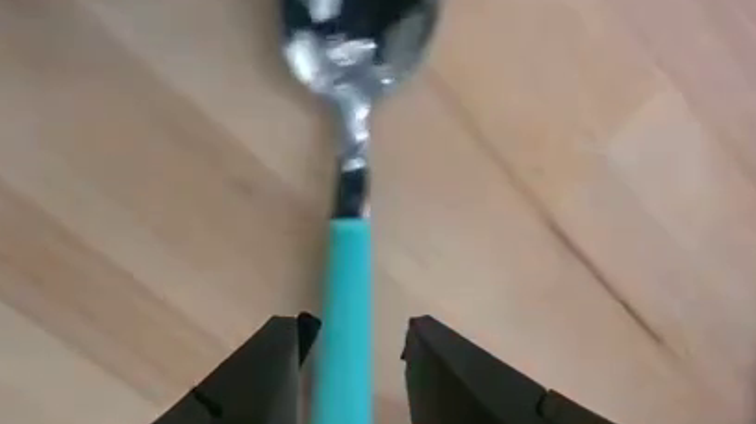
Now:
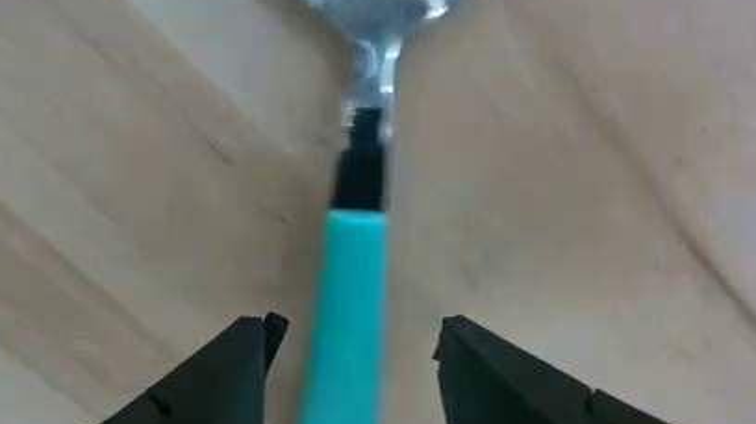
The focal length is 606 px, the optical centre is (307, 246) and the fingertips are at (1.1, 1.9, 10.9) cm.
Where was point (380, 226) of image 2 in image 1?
[366, 229]
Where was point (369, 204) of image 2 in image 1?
[356, 212]
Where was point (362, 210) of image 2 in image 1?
[353, 217]
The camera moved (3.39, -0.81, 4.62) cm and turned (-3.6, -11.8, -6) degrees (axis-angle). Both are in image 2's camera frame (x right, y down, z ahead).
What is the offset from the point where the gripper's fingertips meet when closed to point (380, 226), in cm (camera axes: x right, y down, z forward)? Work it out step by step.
Match in image 1: (366, 229)
Lens distortion: small
With the camera's turn undone = (366, 229) rotated by (3.6, 11.8, 6) degrees = (500, 202)
Shift in x = 500 - 380 = 120 px
Pixels from centre = 500 - 307 = 193 px
Depth = (focal length * move right - pixels from centre * move ahead) / shift = (606 * 3.39 - 193 * 4.62) / 120 = (2054.34 - 891.66) / 120 = 1162.68 / 120 = 9.7 cm
Right of the camera = (x - centre x) * depth / focal length = (380 - 307) * 9.7 / 606 = 1.2 cm
Down from the camera = (y - centre y) * depth / focal length = (226 - 246) * 9.7 / 606 = -0.3 cm
Offset = (right, down, depth) - fingertips = (1.2, -0.3, 9.7) - (1.1, 1.9, 10.9) = (0.1, -2.2, -1.2) cm
Would the fingertips close on that exact spot? no
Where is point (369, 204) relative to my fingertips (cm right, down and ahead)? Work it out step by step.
Match in image 1: (356, 212)
Lens distortion: small
With the camera's turn undone = (356, 212) rotated by (3.6, 11.8, 6) degrees = (492, 184)
Shift in x = 492 - 369 = 123 px
Pixels from centre = 492 - 307 = 185 px
Depth = (focal length * move right - pixels from centre * move ahead) / shift = (606 * 3.39 - 185 * 4.62) / 123 = (2054.34 - 854.7) / 123 = 1199.64 / 123 = 9.8 cm
Right of the camera = (x - centre x) * depth / focal length = (369 - 307) * 9.8 / 606 = 1.0 cm
Down from the camera = (y - centre y) * depth / focal length = (204 - 246) * 9.8 / 606 = -0.7 cm
Offset = (right, down, depth) - fingertips = (1.0, -0.7, 9.8) - (1.1, 1.9, 10.9) = (-0.1, -2.6, -1.1) cm
Would the fingertips close on that exact spot? no
